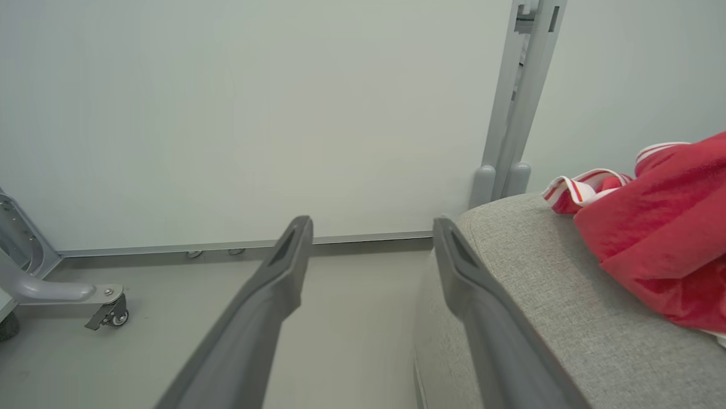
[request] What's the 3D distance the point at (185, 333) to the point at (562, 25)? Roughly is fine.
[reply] 85 cm
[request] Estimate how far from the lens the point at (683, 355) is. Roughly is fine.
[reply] 17 cm
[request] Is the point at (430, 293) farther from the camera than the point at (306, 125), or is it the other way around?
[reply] The point at (306, 125)
